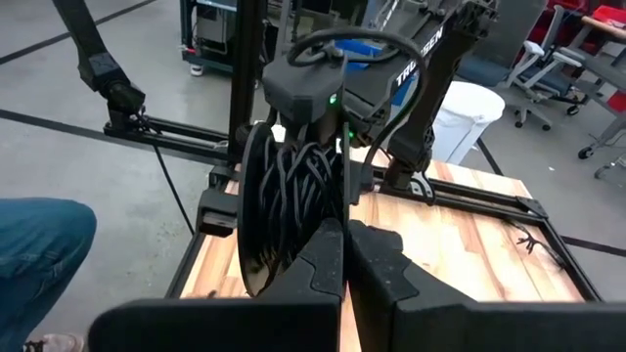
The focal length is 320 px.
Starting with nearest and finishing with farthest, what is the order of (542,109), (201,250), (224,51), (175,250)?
(201,250) < (175,250) < (224,51) < (542,109)

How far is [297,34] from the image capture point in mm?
2648

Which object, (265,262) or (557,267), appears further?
(557,267)

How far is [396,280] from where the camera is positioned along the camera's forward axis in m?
0.065

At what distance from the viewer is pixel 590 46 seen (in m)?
3.319

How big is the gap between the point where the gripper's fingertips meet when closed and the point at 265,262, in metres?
0.035

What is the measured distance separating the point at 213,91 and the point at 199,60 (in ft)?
0.942

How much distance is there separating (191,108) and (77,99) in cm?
68.2

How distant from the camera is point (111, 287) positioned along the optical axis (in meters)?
1.180

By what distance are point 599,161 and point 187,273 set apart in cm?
385.2

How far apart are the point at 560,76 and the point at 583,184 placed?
47.88 inches

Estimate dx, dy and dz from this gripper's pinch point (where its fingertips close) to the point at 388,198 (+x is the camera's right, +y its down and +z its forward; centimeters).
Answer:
(15.6, 2.7, 60.2)

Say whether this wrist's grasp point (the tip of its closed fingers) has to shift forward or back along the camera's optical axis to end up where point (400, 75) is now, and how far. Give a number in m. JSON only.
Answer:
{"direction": "forward", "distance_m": 0.238}

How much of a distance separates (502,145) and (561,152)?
67.5 cm

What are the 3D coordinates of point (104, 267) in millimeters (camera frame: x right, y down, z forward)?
(-826, 352, 1232)

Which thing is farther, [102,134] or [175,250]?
[102,134]

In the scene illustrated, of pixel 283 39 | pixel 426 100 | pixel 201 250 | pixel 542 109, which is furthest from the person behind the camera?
pixel 542 109

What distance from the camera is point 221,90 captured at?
2435 mm

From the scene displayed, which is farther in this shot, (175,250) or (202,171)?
(202,171)

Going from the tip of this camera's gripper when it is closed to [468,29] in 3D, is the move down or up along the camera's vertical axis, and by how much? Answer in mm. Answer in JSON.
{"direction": "up", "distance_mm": 232}

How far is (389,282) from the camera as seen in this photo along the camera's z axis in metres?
0.065

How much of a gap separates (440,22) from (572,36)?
4129 mm

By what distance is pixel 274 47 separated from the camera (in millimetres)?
2481

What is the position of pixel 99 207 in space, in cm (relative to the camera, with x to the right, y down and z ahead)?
(-98.4, 13.7, 143.4)

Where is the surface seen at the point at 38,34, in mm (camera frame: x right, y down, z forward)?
(-2190, -1137, 2491)

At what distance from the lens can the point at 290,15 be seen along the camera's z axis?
2441 millimetres

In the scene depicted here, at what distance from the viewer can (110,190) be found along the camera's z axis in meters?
1.518
